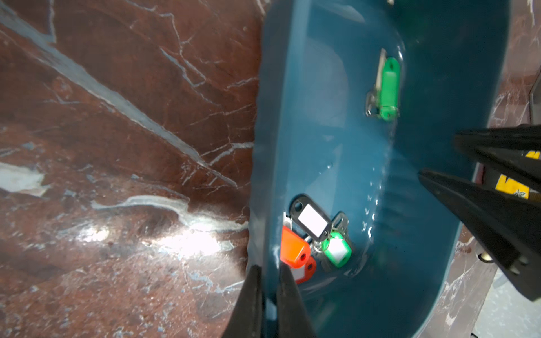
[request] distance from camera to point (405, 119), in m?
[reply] 0.172 m
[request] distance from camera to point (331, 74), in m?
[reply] 0.144 m
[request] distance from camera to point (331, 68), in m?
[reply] 0.142 m
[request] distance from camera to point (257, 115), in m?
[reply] 0.120 m
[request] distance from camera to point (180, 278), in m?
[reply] 0.127 m
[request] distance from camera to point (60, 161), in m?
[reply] 0.090 m
